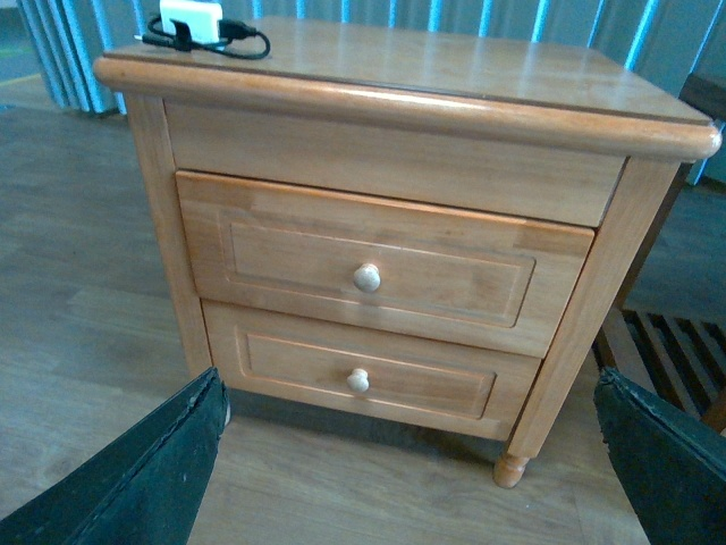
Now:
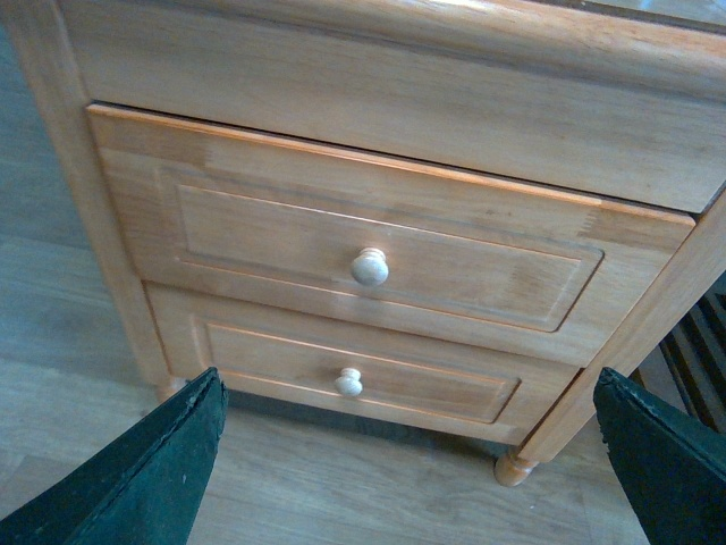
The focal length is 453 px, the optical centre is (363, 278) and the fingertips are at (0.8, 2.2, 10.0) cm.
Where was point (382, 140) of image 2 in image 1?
[370, 186]
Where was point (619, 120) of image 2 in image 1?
[525, 165]
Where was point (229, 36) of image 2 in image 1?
[269, 125]
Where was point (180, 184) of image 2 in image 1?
[233, 222]
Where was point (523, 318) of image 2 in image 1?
[487, 316]
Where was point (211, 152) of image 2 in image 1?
[255, 199]
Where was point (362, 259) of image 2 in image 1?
[361, 271]
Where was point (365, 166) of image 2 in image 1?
[359, 204]
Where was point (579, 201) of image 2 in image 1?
[509, 222]
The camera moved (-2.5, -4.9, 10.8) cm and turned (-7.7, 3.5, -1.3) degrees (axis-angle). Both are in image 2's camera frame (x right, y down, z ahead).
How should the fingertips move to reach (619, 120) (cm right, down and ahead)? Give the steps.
Same point in image 1: (525, 165)
Lens distortion: small
With the camera's turn undone = (525, 165) rotated by (7.7, -3.5, 1.3) degrees = (504, 104)
Shift in x = 504 - 619 = -115 px
Pixels from centre = 504 - 363 = 141 px
Depth = (focal length × move right - pixels from centre × move ahead) / shift = (453 × (-2.5) - 141 × 10.8) / (-115) = (-1132.5 - 1522.8) / (-115) = -2655.3 / (-115) = 23.1 cm
Right of the camera ≈ 13.3 cm
Down from the camera ≈ -8.1 cm
From the fingertips = (right, down, depth) - fingertips = (13.3, -8.1, 23.1) - (0.8, 2.2, 10.0) = (12.5, -10.3, 13.1) cm
Would closing now pinch that exact spot? no
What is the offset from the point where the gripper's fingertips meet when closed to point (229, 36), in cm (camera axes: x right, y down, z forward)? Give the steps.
Same point in image 1: (269, 125)
Lens distortion: small
With the camera's turn undone = (269, 125) rotated by (7.7, -3.5, 1.3) degrees = (238, 48)
Shift in y = 48 - 36 = 12 px
Pixels from centre = 48 - 278 = -230 px
Depth = (focal length × move down - pixels from centre × move ahead) / shift = (453 × (-4.9) - (-230) × 10.8) / 12 = (-2219.7 - (-2484)) / 12 = 264.3 / 12 = 22.0 cm
Right of the camera = (x - centre x) × depth / focal length = (229 - 363) × 22.0 / 453 = -6.5 cm
Down from the camera = (y - centre y) × depth / focal length = (36 - 278) × 22.0 / 453 = -11.8 cm
From the fingertips = (right, down, depth) - fingertips = (-6.5, -11.8, 22.0) - (0.8, 2.2, 10.0) = (-7.3, -14.0, 12.0) cm
Would closing now pinch that exact spot? no
